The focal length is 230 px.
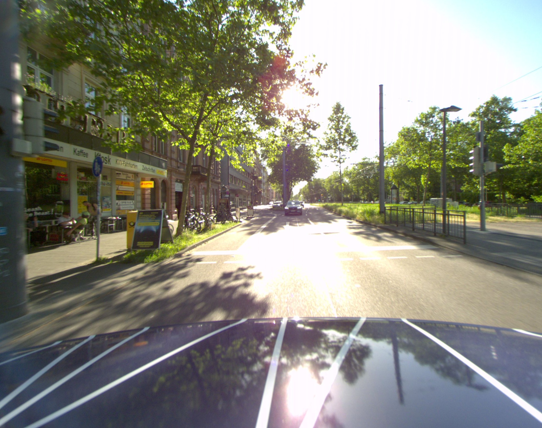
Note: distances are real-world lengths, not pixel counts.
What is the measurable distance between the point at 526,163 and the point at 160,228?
34.1 metres

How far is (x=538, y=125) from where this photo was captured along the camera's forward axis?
19864 millimetres

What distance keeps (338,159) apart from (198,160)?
15534 mm

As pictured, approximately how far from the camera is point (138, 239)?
23.7 ft

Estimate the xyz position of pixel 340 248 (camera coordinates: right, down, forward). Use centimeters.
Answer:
(261, 127, 854)

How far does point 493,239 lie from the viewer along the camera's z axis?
8174mm

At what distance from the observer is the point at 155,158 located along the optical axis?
55.8 feet

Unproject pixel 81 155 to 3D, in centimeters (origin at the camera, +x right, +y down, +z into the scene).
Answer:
(-716, -226, 916)

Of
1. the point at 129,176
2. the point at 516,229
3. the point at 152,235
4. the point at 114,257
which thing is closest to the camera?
the point at 152,235

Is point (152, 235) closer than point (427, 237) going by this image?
Yes

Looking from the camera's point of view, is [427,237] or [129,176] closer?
[427,237]

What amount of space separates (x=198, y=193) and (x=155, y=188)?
7.65 meters

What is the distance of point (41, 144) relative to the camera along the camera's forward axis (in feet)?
12.4

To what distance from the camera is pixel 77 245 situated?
9417 mm

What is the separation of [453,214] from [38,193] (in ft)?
102

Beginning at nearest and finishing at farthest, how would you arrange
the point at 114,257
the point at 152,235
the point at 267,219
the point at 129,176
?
the point at 152,235
the point at 114,257
the point at 129,176
the point at 267,219

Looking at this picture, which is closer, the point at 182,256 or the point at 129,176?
the point at 182,256

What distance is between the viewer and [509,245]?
284 inches

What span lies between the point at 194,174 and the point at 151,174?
932cm

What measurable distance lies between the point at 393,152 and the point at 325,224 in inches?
1517

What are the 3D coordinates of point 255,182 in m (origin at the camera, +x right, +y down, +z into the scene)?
(-4.37, -9.69, 69.75)

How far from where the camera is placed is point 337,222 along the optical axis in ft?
59.5

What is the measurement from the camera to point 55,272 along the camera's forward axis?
645cm
